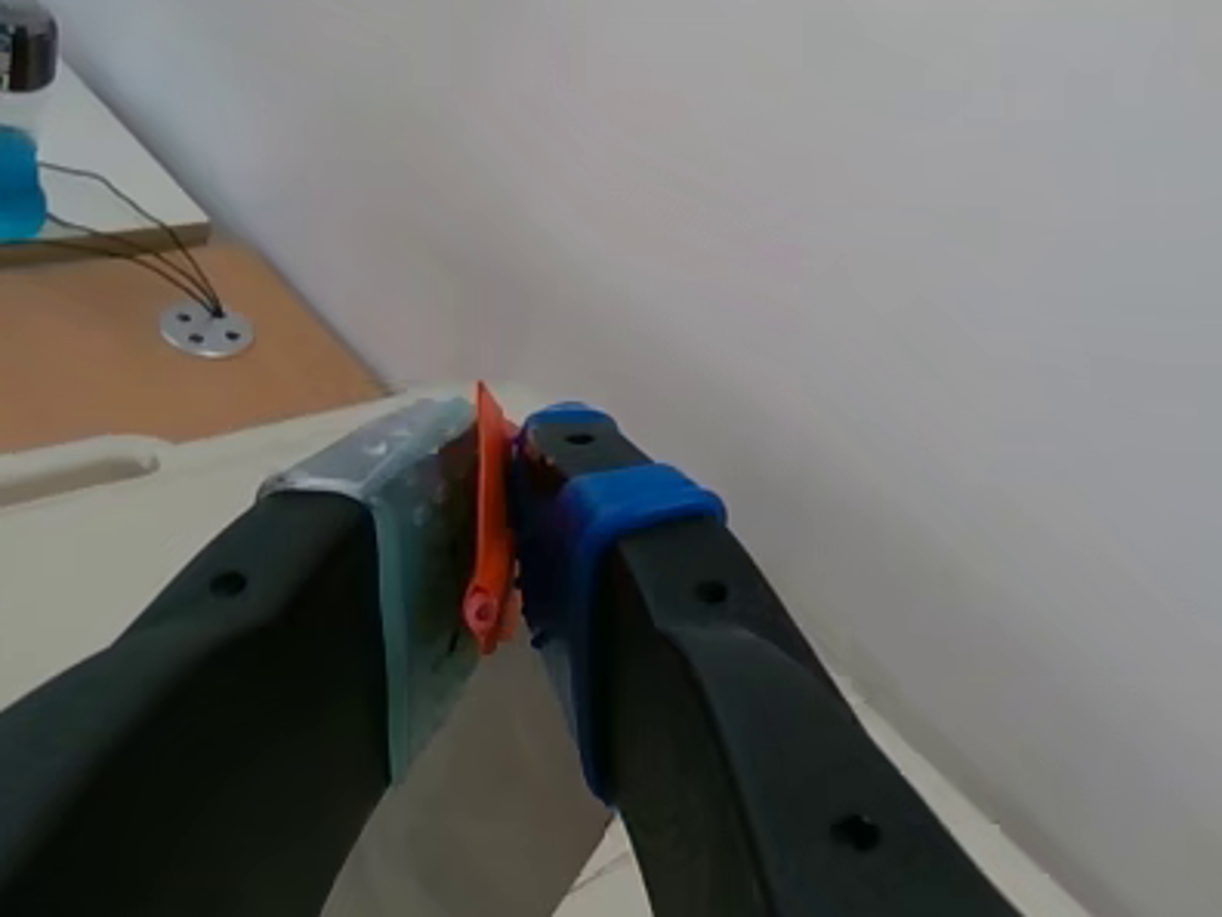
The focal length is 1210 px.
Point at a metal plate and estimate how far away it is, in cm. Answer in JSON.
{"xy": [205, 334], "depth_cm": 97.8}
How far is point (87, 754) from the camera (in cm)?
6.8
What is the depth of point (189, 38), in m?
1.099
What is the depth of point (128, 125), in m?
1.218
